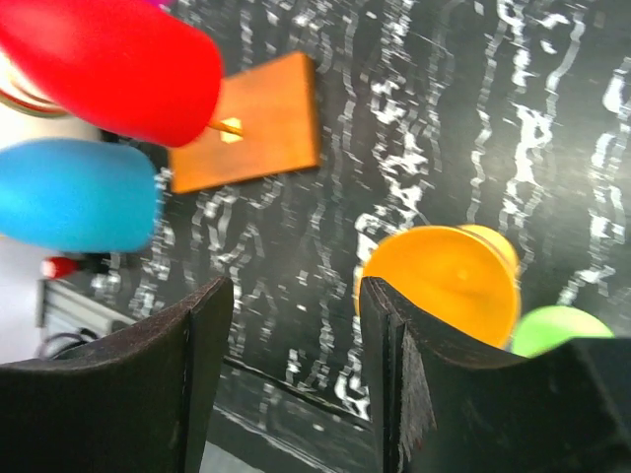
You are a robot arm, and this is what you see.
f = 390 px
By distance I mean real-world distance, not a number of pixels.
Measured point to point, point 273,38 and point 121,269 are 40.8 cm apart.
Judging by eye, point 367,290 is 12.9 cm from the camera.
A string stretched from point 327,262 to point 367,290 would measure 29.1 cm.
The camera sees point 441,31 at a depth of 35.0 cm.
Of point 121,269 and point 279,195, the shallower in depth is point 279,195.
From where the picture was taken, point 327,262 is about 42.0 cm away.
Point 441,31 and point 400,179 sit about 13.8 cm from each other.
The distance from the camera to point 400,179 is 37.6 cm.
